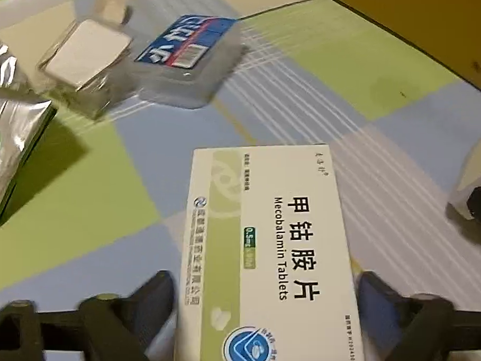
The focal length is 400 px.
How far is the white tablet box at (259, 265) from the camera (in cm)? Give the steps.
Actual size ≈ 8.2 cm
Edge pixels: (182, 268), (351, 263)
Size in pixels = √((351 − 182)² + (268 − 263)²) = 169 px
Distance = focal length × actual size / size in pixels = 400 × 8.2 / 169 = 19.4 cm
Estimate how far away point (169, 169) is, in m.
0.229
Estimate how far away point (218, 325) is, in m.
0.167
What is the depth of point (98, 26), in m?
0.271
